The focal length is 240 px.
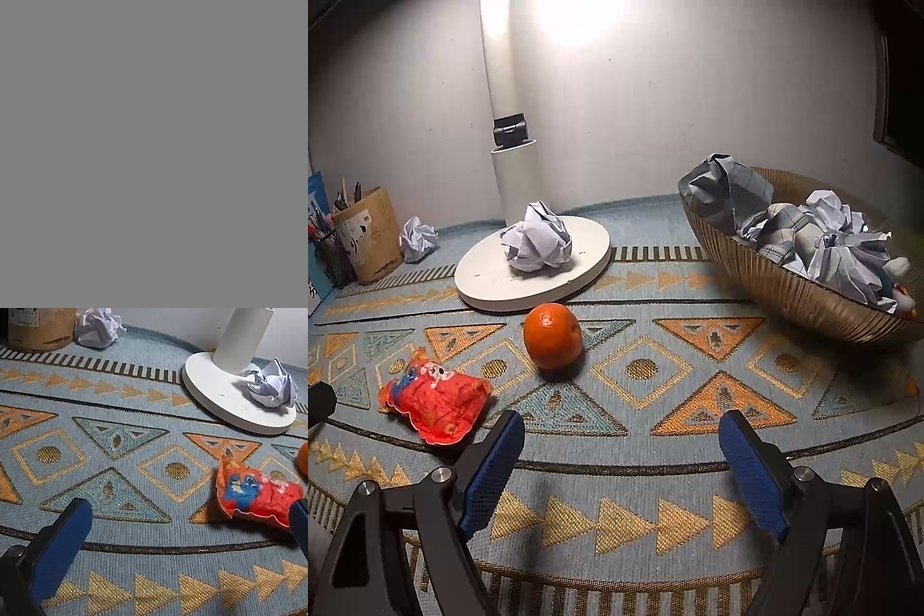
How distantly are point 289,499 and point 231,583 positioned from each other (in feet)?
0.260

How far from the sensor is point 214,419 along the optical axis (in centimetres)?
24.5

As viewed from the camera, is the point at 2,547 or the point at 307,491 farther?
the point at 307,491

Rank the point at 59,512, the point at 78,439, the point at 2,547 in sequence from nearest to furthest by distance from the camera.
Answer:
the point at 2,547 < the point at 59,512 < the point at 78,439

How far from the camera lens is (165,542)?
0.151 meters

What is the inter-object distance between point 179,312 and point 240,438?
20.9 centimetres

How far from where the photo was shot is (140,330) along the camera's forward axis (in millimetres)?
320

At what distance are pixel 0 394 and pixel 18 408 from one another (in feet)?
0.106

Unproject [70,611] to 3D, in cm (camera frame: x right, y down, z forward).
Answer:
(-4.9, 8.3, 11.0)

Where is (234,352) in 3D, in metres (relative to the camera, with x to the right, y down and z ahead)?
(0.098, -0.137, 0.267)

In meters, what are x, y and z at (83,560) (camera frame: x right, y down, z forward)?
(-0.043, 0.059, 0.131)

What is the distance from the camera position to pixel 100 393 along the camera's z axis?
0.230 metres

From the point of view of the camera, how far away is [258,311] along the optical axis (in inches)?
8.64

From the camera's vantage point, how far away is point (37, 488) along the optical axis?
15.2 cm

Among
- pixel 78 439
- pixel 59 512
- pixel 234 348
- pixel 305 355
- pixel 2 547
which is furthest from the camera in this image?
pixel 305 355

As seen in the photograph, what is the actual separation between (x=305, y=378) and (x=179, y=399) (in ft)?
0.957

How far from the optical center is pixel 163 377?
27.3 centimetres

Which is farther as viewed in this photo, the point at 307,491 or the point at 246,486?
the point at 307,491

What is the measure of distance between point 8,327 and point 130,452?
23.0 cm

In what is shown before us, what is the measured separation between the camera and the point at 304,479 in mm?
215

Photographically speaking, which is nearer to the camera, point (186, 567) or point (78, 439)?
point (186, 567)

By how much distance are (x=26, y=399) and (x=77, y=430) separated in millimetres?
65

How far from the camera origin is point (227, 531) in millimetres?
163
